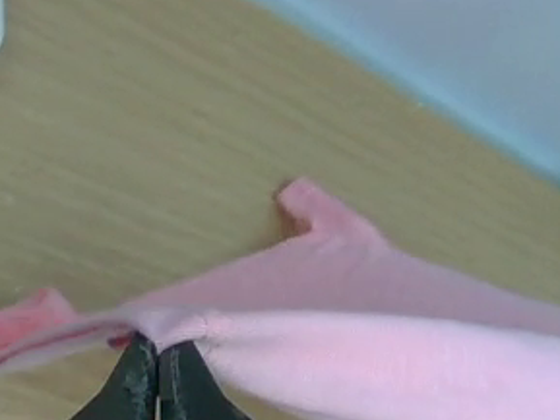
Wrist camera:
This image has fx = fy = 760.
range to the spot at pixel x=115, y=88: 66.5 centimetres
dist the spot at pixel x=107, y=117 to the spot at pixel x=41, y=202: 10.6 centimetres
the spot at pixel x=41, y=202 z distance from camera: 58.3 centimetres
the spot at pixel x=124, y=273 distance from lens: 60.9 centimetres
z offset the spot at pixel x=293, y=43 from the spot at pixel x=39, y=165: 23.6 centimetres
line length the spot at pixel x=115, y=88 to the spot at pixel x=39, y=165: 11.2 centimetres
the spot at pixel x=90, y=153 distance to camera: 62.5 centimetres
